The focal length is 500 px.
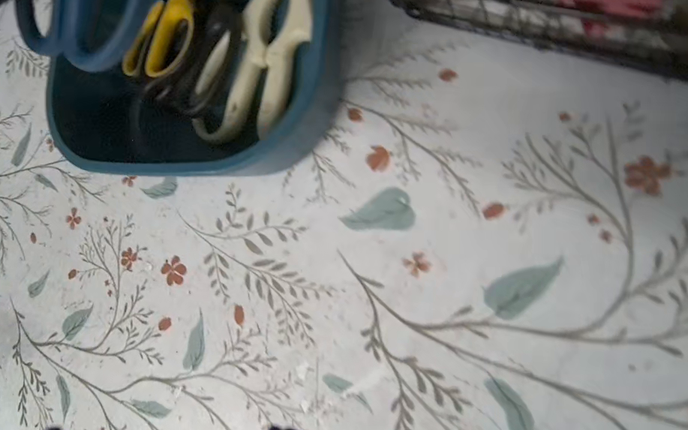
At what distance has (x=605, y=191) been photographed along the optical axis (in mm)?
240

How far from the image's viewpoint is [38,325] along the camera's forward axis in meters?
0.311

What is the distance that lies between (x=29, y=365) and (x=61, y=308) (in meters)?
0.046

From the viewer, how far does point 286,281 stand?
26.9 cm

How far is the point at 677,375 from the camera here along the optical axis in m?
0.228

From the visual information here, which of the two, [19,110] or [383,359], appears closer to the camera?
[383,359]

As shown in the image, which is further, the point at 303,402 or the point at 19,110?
the point at 19,110

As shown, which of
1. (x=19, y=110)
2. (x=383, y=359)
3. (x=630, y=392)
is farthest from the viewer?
(x=19, y=110)

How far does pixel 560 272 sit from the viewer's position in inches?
9.46

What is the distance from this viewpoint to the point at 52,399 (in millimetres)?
301

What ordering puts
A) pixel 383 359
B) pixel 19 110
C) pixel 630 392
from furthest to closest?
pixel 19 110, pixel 383 359, pixel 630 392

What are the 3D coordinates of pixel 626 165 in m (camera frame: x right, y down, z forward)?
(0.101, -0.019, 0.239)

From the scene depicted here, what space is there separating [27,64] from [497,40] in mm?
330

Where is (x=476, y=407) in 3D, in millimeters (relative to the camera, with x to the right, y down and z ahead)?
(48, 72, 241)

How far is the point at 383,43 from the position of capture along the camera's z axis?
271 millimetres

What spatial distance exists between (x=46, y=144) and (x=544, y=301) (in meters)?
0.316

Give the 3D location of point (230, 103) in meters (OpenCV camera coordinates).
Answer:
(-0.062, -0.058, 0.274)

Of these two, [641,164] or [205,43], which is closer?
[641,164]

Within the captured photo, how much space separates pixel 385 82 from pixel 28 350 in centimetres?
28.2

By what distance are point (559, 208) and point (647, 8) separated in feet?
0.240

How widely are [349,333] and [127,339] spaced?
135mm

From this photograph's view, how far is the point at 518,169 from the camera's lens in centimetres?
24.8

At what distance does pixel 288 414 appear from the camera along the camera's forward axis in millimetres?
260
